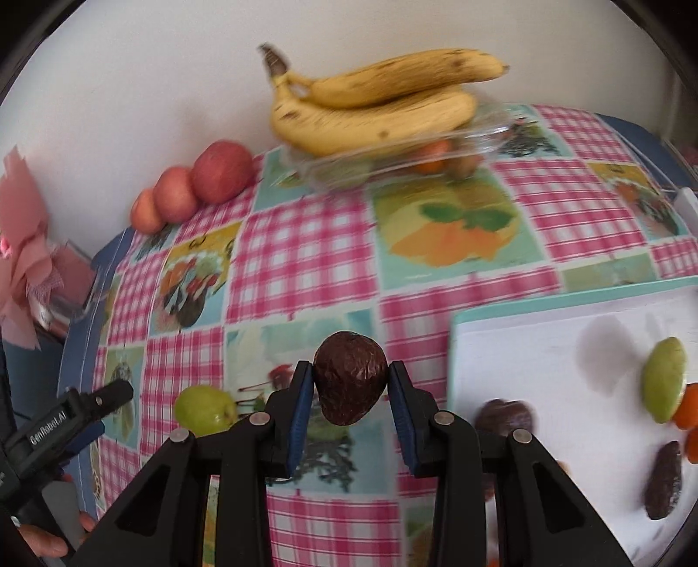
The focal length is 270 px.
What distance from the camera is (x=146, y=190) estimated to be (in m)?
0.288

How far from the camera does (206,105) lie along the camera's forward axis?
24.2 centimetres

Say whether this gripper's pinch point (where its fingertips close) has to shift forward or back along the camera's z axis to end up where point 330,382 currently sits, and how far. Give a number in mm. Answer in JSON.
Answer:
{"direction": "back", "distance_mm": 24}

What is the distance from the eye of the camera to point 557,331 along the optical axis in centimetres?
12.4

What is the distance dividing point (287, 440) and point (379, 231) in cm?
15.9

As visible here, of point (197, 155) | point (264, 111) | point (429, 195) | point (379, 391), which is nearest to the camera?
point (379, 391)

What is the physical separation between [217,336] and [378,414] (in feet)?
0.454

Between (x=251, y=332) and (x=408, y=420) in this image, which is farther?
(x=251, y=332)

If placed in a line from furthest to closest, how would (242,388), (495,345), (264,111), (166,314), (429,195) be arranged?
(264,111), (166,314), (429,195), (242,388), (495,345)

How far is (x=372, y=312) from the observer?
0.167 m

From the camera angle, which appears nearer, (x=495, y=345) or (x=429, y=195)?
(x=495, y=345)

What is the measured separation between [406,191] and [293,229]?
0.100 meters

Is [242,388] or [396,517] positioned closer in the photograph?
[396,517]

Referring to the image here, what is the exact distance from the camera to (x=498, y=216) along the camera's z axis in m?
0.167

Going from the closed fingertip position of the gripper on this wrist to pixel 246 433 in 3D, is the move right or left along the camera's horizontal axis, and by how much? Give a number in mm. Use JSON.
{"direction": "left", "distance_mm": 30}

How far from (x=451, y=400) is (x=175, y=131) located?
0.433 m

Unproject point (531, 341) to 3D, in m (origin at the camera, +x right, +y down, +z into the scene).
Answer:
(0.107, 0.024, 0.128)

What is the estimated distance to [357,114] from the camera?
0.167 meters

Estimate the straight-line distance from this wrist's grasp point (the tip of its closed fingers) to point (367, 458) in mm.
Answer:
55

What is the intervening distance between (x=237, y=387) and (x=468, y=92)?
0.304m

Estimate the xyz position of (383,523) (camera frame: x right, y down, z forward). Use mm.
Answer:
(21, 128, 112)

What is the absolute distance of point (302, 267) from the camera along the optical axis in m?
0.197

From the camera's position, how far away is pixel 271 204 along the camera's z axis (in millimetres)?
253

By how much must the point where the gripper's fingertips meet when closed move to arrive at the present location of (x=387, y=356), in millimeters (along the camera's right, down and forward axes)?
(22, -3, 26)

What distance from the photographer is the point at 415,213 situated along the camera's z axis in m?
0.189

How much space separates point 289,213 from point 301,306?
0.340ft

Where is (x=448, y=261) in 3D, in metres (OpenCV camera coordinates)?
(0.066, -0.025, 0.164)
